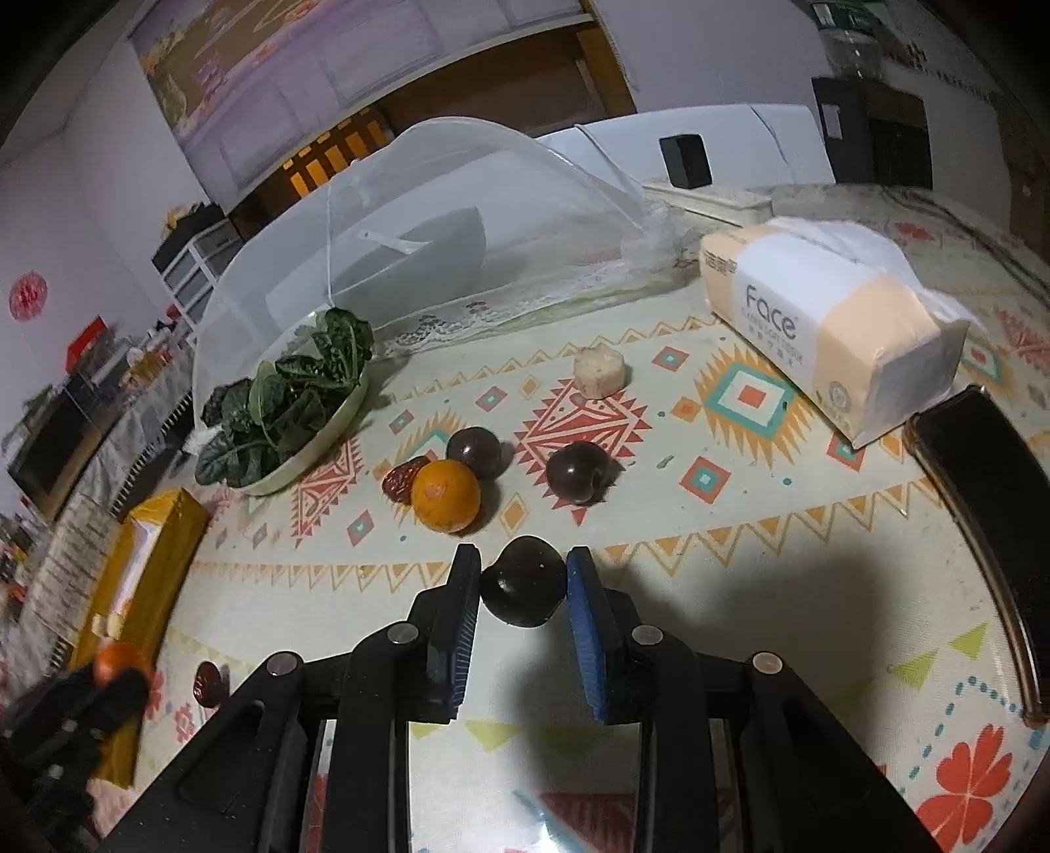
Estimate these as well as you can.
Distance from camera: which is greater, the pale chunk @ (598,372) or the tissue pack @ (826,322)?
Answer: The pale chunk, I'd say.
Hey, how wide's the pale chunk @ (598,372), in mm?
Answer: Approximately 31 millimetres.
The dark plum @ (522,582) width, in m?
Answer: roughly 0.027 metres
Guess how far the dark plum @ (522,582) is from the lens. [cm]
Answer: Looks like 11.4 centimetres.
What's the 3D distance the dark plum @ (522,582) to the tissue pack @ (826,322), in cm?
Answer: I get 15.0 centimetres.
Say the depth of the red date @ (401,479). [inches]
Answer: 8.2 inches or so.
